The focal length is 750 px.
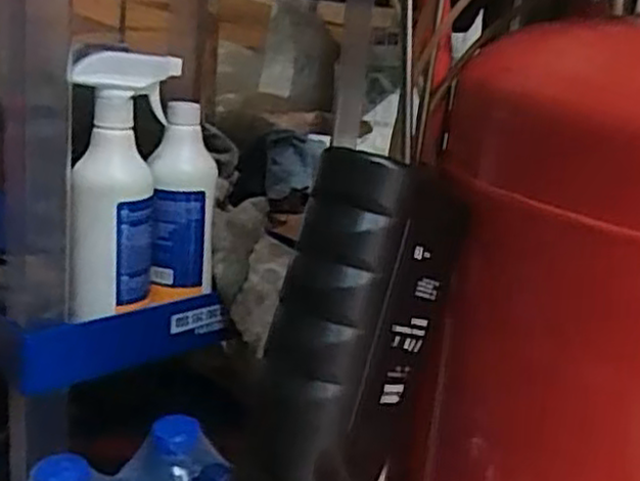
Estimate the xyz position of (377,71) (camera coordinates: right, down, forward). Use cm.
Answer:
(12.1, -35.4, 156.1)

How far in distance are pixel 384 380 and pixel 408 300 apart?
44 mm

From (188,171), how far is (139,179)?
0.054 m

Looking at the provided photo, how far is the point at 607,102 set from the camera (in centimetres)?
37.5

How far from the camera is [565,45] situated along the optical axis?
17.41 inches

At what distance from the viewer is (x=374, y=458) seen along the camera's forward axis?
40.8cm

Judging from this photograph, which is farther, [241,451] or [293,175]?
[293,175]

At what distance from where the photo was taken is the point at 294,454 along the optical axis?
14.32 inches

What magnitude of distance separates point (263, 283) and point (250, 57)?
1.509m

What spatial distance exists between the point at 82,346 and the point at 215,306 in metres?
0.130

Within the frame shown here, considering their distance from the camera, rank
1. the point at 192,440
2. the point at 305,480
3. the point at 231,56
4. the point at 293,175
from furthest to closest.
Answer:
the point at 231,56 > the point at 293,175 > the point at 192,440 > the point at 305,480

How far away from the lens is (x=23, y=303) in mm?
638

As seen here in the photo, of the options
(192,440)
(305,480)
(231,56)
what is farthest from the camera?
(231,56)

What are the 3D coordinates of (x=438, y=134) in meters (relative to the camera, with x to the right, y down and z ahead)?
(0.090, -0.081, 0.570)

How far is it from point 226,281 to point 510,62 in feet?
1.202

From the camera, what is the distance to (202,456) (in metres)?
0.609

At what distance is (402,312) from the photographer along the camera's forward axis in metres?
0.393

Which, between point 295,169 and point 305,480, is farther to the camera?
point 295,169

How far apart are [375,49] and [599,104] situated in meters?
1.364

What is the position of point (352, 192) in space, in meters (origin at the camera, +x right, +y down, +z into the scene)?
(0.016, -0.024, 0.371)

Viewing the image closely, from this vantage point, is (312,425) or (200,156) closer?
(312,425)

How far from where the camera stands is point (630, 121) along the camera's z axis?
36.2 centimetres

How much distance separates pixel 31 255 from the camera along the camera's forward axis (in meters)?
0.656
